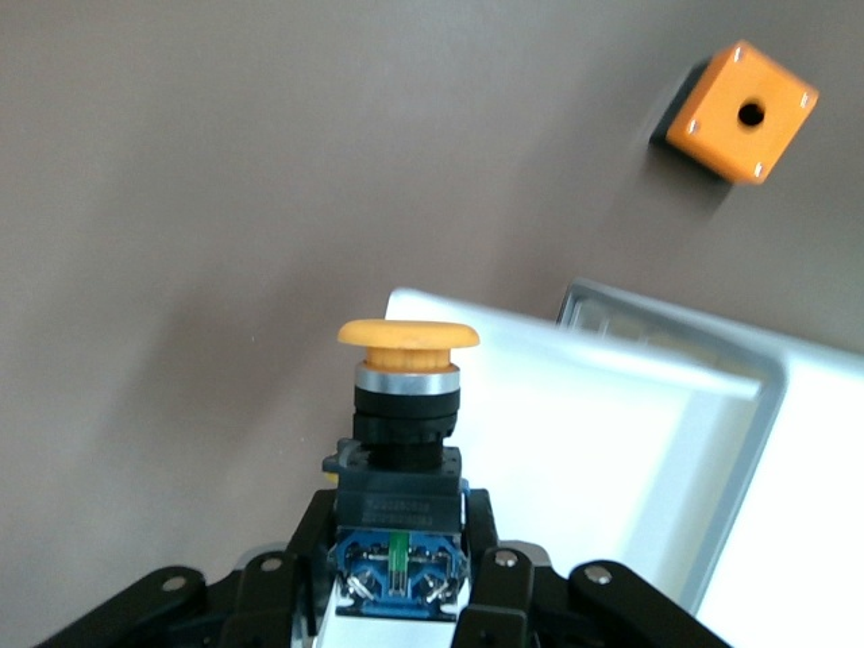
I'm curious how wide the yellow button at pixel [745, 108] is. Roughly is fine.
roughly 0.08 metres
